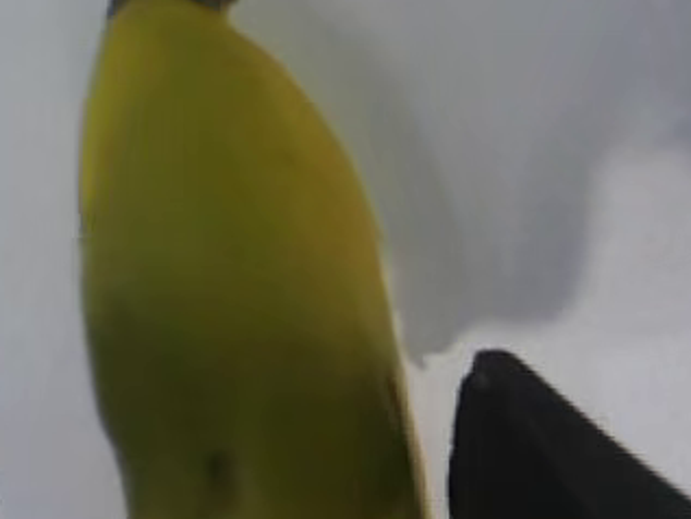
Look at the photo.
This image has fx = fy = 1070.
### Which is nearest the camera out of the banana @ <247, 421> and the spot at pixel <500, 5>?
The banana @ <247, 421>, it seems.

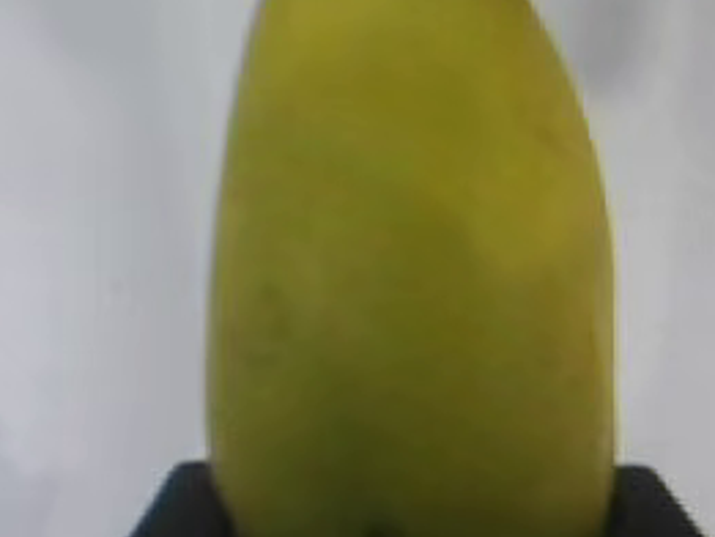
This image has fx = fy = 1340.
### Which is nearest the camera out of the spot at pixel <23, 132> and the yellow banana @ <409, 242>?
The yellow banana @ <409, 242>, it seems.

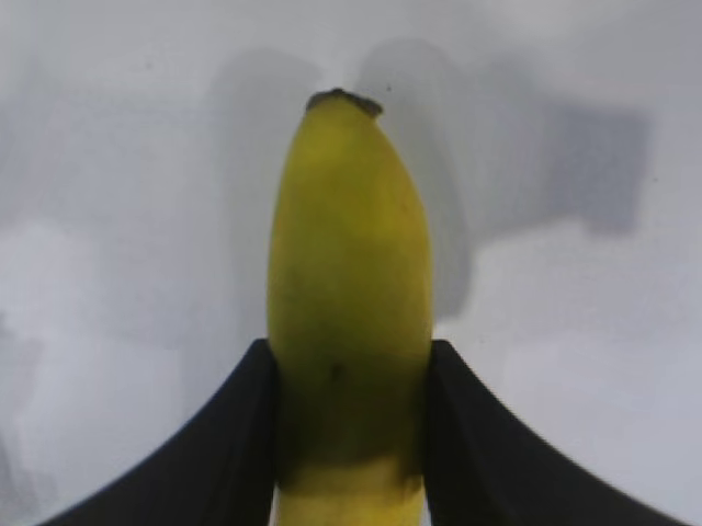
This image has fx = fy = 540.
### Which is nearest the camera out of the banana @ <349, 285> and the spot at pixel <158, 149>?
The banana @ <349, 285>, it seems.

